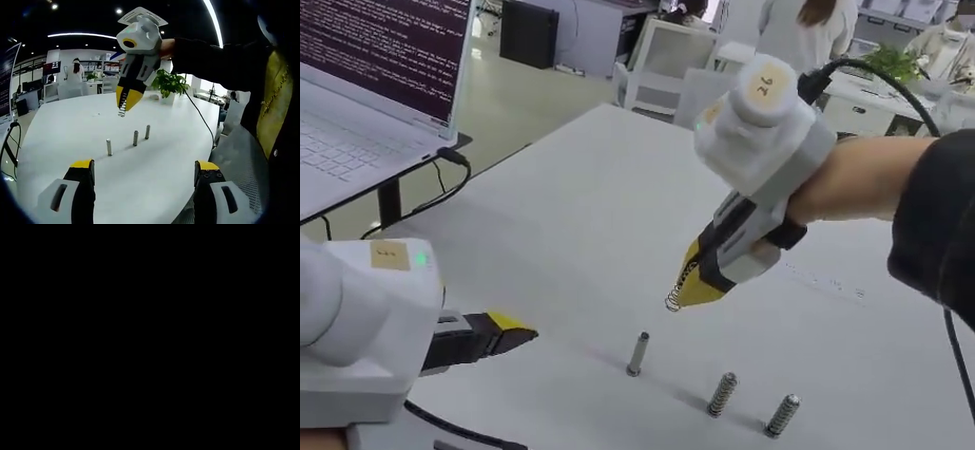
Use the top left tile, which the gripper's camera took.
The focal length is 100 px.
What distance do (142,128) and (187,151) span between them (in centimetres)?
22.5

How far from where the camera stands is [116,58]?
4780 millimetres

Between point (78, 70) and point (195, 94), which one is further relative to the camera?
point (195, 94)

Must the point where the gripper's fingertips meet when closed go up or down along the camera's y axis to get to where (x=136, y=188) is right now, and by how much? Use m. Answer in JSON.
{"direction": "down", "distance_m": 0.111}

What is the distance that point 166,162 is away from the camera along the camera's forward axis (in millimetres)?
276

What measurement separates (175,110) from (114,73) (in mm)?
5167

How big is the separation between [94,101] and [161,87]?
2.036 feet

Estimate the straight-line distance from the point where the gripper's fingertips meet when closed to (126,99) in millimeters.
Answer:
131

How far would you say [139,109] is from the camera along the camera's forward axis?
722 millimetres

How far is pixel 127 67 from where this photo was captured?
0.645 feet

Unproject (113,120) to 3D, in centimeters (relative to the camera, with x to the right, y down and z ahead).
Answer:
(-17.6, 2.5, 49.2)

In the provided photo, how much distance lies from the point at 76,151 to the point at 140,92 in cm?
28.0

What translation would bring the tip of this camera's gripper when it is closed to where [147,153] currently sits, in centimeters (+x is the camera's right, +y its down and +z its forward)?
(-0.2, 6.3, 19.5)

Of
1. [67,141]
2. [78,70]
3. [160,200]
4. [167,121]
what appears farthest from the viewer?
[78,70]

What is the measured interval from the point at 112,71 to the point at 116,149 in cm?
552.2

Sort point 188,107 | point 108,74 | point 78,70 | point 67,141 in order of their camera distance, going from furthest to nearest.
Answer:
point 108,74, point 78,70, point 188,107, point 67,141

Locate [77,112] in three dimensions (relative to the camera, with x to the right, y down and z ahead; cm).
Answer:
(-45.8, -2.7, 53.1)

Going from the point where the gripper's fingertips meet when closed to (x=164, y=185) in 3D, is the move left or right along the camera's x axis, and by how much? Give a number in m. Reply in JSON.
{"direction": "right", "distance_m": 0.040}

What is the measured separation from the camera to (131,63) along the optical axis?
0.192 meters

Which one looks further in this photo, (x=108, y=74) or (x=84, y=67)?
(x=108, y=74)

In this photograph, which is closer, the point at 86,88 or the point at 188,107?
the point at 188,107

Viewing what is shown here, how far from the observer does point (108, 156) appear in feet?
0.880

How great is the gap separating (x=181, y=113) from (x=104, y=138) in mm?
598

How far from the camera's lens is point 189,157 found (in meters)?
0.302

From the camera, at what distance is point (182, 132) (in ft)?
1.532

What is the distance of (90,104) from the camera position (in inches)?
27.32

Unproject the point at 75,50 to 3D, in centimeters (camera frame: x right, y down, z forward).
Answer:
(-358.1, -328.1, 309.8)
